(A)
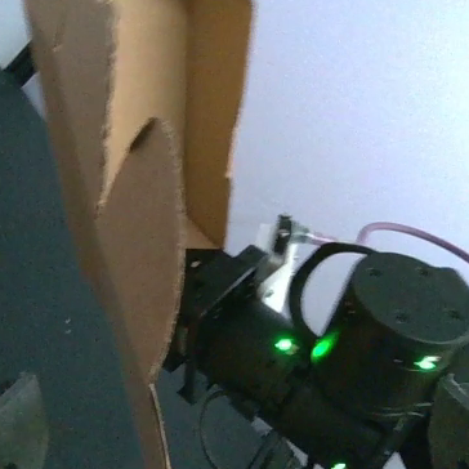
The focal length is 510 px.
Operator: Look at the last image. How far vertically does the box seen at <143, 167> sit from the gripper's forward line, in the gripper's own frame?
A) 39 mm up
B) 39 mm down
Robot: A
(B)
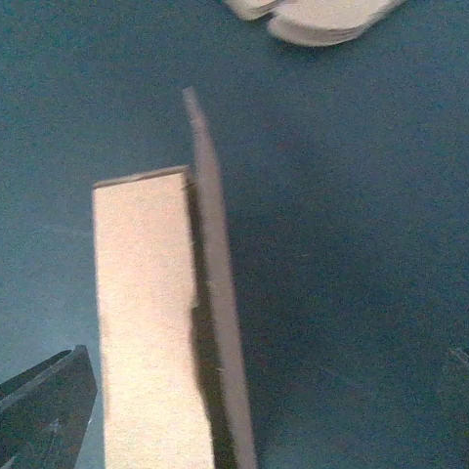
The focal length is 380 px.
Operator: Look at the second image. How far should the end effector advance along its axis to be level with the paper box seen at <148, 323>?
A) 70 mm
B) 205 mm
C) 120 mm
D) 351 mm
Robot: A
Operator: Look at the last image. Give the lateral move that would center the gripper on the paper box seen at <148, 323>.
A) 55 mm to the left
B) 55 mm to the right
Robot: A
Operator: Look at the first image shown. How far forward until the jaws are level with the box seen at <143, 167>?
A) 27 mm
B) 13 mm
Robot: A
